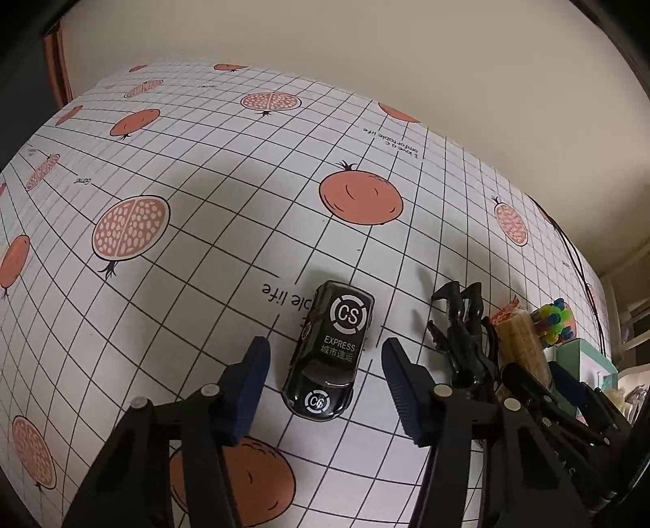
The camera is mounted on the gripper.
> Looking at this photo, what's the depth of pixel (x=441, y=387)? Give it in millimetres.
Maybe 76 millimetres.
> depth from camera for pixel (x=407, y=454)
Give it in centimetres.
Approximately 11.2 centimetres.
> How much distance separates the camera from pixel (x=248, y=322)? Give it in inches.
5.1 inches or so.
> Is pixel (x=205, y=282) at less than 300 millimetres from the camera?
yes
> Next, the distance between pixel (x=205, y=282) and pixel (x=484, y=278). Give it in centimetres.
They're about 21.0 centimetres apart.
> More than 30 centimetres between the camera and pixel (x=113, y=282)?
no
